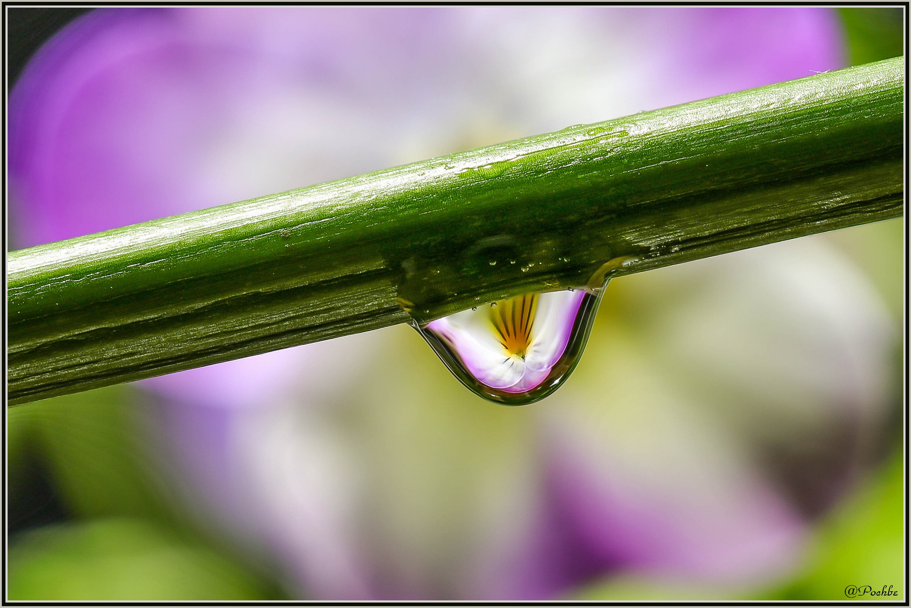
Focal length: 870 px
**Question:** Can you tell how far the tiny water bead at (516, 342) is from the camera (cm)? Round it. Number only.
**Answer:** 2

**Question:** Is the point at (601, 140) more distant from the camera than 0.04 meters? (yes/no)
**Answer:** no

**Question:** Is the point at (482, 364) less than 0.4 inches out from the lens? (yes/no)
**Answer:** no

